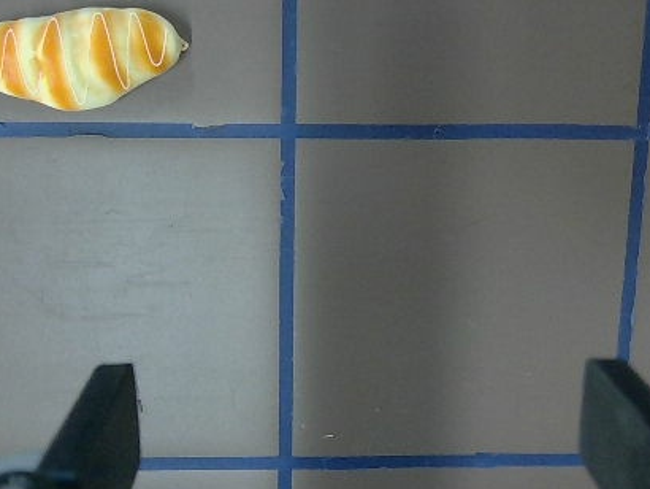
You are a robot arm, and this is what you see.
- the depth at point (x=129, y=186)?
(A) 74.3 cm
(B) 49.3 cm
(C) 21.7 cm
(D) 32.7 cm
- B
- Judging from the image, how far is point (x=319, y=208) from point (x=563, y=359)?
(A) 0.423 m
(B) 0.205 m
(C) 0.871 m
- B
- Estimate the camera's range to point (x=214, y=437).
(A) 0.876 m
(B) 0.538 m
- B
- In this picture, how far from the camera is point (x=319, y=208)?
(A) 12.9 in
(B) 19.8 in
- B
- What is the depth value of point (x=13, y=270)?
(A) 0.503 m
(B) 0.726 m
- A
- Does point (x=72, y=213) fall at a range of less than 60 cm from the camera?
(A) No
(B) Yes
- B
